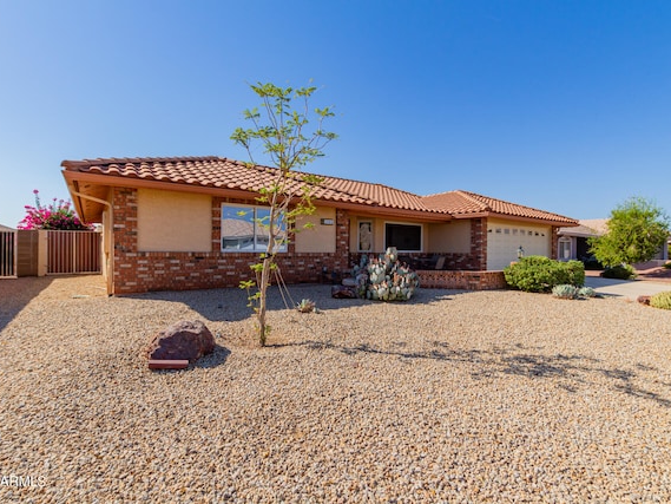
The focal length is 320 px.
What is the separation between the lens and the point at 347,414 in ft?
9.84

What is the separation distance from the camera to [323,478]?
7.18 ft

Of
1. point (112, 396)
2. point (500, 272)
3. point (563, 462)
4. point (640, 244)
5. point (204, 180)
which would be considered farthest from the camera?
point (640, 244)

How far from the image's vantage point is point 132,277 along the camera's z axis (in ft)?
28.0

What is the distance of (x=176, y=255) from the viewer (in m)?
9.10

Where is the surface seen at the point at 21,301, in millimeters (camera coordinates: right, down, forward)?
(-7779, 1227, 8028)

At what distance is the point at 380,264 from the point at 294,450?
23.5 ft

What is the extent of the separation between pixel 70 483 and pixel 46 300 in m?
8.20

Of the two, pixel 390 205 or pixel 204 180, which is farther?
pixel 390 205

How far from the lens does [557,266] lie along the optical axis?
10644 millimetres

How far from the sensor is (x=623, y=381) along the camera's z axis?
154 inches

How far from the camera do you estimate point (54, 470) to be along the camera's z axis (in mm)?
2228

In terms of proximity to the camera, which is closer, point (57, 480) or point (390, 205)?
point (57, 480)

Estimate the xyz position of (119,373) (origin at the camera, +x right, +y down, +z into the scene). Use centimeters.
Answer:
(-253, 143, 378)

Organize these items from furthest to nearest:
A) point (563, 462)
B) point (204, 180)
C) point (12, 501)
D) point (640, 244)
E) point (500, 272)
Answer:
point (640, 244) > point (500, 272) > point (204, 180) > point (563, 462) > point (12, 501)

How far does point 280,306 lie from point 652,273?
78.8ft

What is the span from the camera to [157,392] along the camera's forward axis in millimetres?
3381

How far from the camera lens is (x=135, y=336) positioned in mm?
5032

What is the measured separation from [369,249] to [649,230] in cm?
1713

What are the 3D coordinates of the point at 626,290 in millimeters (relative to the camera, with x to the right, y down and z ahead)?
(11432, 1523, 12272)

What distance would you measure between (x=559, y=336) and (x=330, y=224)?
25.4 feet

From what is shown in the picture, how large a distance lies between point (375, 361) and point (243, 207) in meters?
7.32

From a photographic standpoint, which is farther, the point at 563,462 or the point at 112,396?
the point at 112,396
